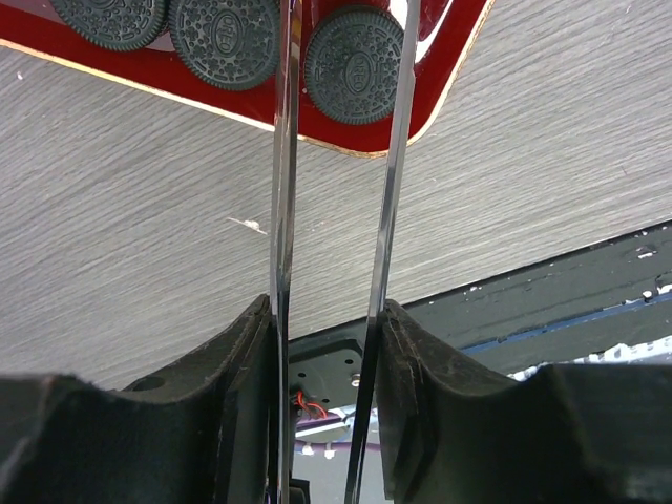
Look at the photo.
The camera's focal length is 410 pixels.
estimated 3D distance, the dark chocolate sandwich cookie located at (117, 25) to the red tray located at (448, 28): 13.1 centimetres
